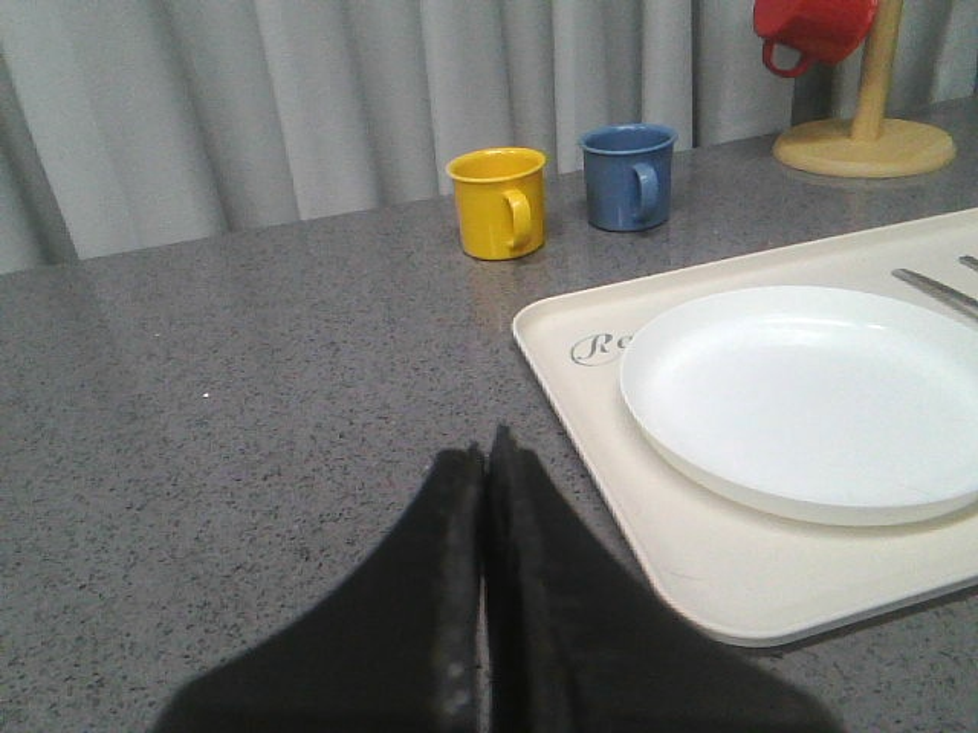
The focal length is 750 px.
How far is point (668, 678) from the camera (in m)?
0.062
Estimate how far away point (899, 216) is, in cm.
58.4
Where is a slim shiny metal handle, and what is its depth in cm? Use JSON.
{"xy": [945, 293], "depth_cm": 46.9}
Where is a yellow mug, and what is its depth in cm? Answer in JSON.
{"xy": [483, 174], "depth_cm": 61.1}
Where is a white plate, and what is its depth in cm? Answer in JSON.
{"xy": [813, 403], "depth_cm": 38.3}
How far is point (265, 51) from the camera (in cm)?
65.5
